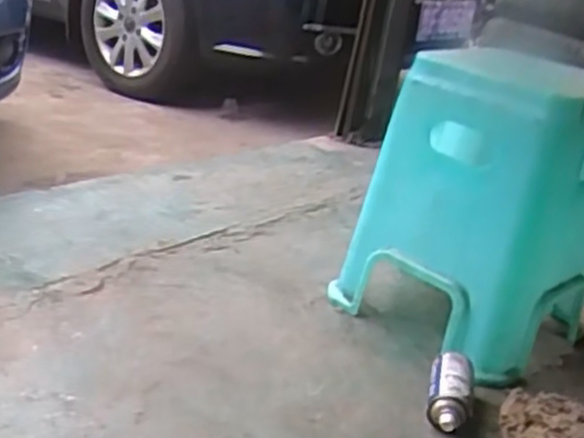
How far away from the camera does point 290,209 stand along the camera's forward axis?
5.657ft

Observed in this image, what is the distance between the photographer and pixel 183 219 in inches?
62.36

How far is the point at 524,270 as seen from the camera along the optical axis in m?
1.188

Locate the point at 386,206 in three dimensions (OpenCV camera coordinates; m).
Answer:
(0.159, -0.020, 1.314)

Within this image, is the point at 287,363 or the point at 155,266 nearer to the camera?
the point at 287,363

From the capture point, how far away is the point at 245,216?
1.658 metres

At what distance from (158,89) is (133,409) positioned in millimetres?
1907

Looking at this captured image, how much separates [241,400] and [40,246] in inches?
21.17

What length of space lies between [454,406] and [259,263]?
0.544 metres

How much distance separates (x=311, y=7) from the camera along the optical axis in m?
2.272

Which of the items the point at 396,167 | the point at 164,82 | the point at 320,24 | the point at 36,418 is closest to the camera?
the point at 36,418

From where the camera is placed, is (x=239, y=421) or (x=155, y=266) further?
(x=155, y=266)

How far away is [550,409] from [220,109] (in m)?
2.033

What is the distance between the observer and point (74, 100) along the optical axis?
8.223 ft

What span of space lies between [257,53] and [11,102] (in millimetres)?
847

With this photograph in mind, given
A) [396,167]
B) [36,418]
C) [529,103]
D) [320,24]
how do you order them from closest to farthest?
[36,418] < [529,103] < [396,167] < [320,24]

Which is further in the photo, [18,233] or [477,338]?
[18,233]

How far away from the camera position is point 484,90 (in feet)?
3.812

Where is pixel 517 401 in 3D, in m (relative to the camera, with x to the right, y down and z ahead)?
(0.258, 0.210, 0.888)

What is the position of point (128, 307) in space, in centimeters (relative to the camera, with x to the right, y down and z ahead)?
(-27.7, 14.9, 126.6)

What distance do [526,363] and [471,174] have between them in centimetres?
32.0

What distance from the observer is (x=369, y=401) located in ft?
3.739

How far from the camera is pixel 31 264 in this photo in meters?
1.297
